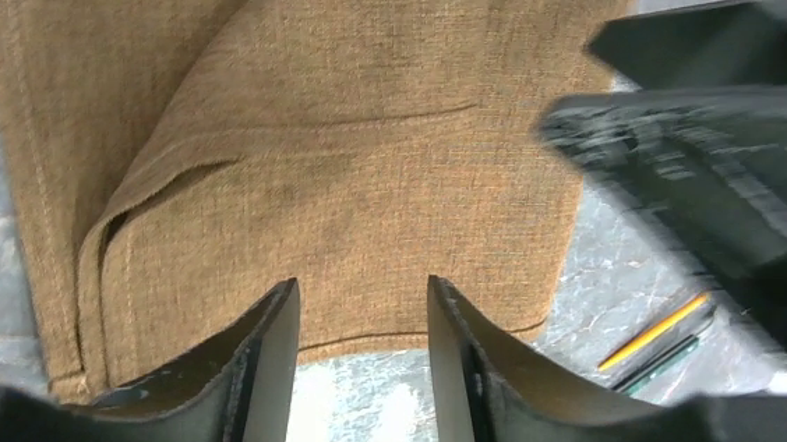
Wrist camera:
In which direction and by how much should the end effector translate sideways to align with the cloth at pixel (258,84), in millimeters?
Left: 33 mm.
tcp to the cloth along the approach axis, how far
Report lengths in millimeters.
Approximately 63 mm.
